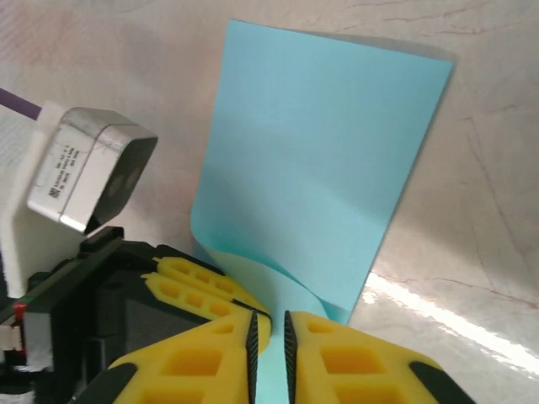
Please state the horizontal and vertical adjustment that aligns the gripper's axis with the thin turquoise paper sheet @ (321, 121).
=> 20 millimeters right and 44 millimeters up
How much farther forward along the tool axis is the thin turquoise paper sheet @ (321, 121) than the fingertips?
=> 62 millimeters
